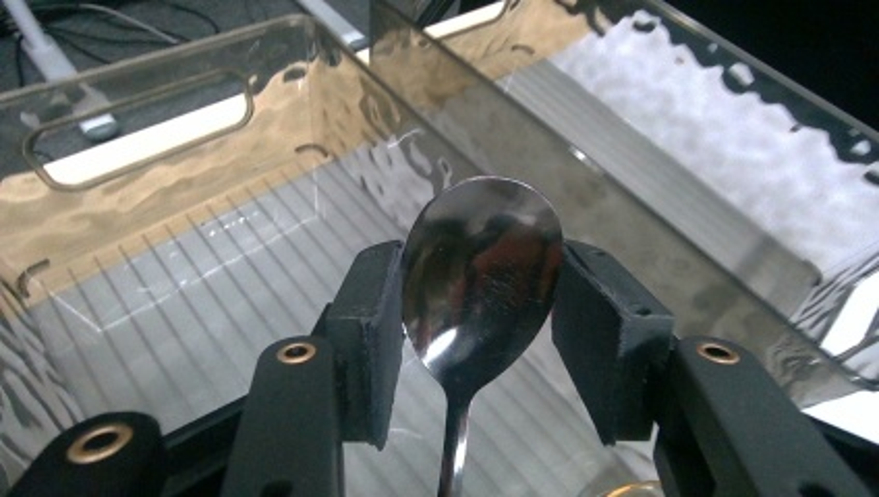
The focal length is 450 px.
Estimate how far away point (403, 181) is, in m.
0.209
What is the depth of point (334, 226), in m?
0.226
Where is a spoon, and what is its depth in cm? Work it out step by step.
Position in the image: (481, 272)
Opposite edges: (407, 336), (535, 336)
Size in pixels = 535 - 407 = 128 px
Actual size ~ 2.7 cm
Depth = focal length * actual size / size in pixels = 450 * 2.7 / 128 = 9.5 cm
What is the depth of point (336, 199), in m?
0.235
